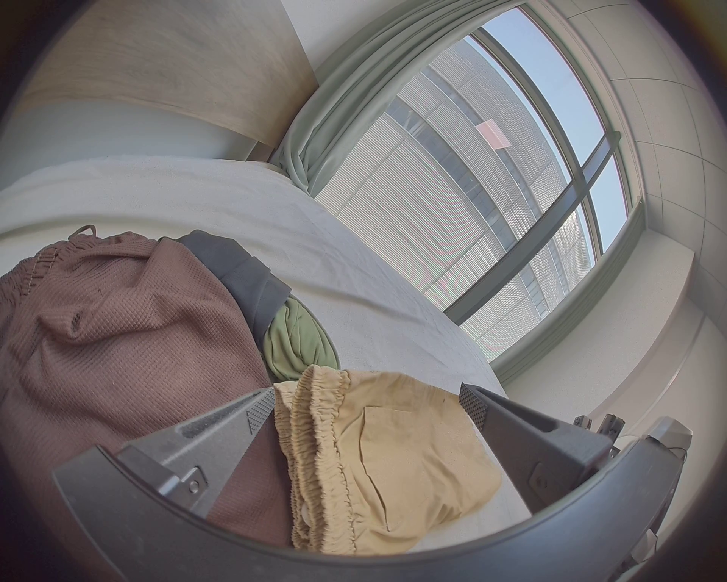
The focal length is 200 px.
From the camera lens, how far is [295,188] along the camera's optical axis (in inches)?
32.84

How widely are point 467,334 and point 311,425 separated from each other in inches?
63.64

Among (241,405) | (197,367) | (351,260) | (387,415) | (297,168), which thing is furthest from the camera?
(297,168)

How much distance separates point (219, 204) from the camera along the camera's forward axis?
1.022 feet

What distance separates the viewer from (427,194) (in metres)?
1.077

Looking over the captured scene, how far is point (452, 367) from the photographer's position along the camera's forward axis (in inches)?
23.94

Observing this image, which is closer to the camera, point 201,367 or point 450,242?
point 201,367

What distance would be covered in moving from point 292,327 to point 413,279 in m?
1.247

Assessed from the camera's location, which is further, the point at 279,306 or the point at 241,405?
the point at 279,306

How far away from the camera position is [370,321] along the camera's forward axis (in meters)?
0.434

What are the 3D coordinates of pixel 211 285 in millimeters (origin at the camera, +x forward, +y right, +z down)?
(145, -132, -5)

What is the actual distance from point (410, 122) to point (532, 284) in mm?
1520

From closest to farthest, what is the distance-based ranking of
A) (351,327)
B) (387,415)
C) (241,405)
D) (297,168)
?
(241,405), (387,415), (351,327), (297,168)

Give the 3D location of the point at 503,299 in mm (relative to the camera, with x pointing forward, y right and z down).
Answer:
(1373, 1134, 64)

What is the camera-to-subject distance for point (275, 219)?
0.448 m

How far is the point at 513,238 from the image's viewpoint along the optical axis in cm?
122.7

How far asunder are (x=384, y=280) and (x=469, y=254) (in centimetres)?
86.0

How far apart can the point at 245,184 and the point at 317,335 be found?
0.504 metres

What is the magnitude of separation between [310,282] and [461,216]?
46.04 inches

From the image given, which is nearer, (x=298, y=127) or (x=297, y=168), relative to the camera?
(x=298, y=127)

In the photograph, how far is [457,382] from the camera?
1.775ft

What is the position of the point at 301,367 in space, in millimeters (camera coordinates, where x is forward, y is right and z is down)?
(194, -65, 80)

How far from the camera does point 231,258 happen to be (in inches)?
7.44
